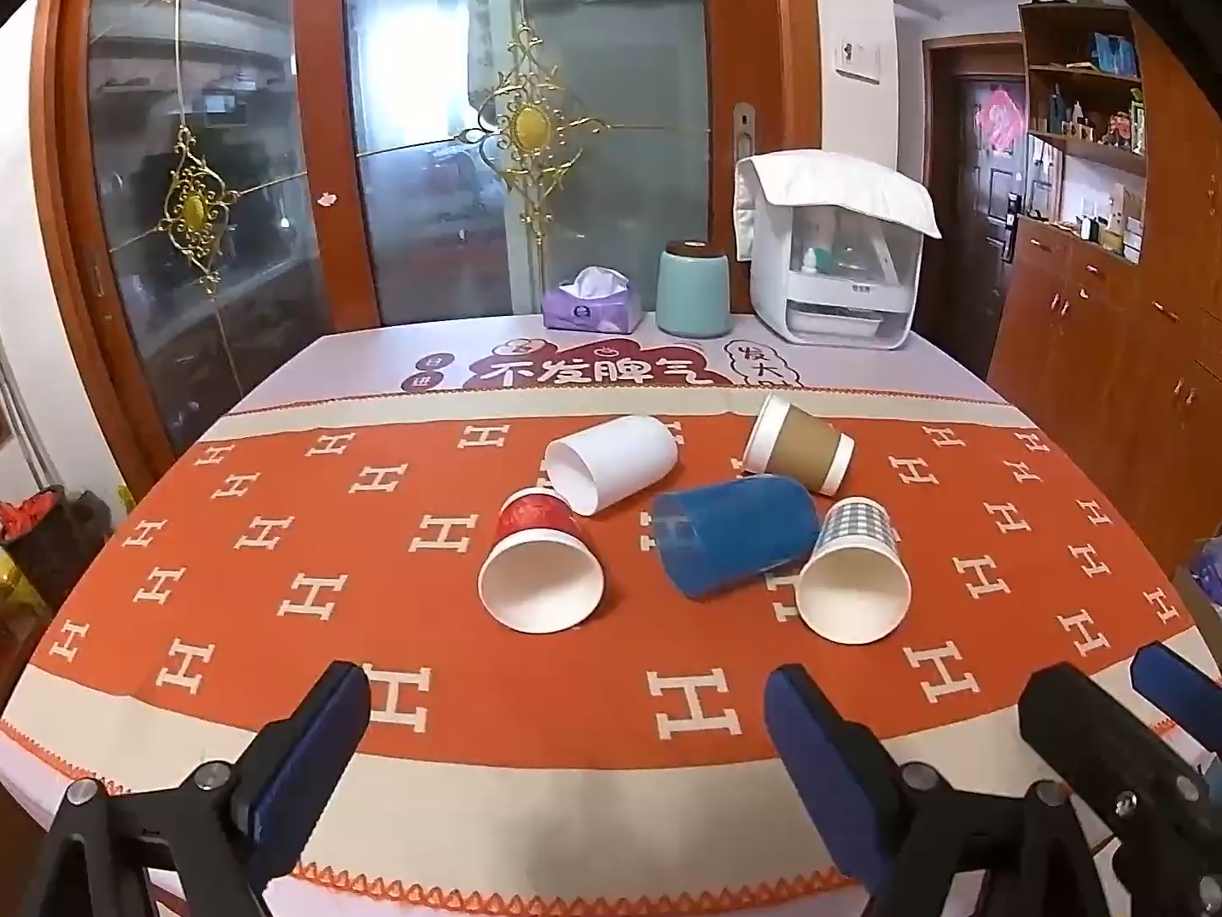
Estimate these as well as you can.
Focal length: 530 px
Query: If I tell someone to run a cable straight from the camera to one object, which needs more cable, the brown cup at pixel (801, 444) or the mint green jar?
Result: the mint green jar
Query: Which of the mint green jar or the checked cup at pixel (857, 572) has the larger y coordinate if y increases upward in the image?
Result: the mint green jar
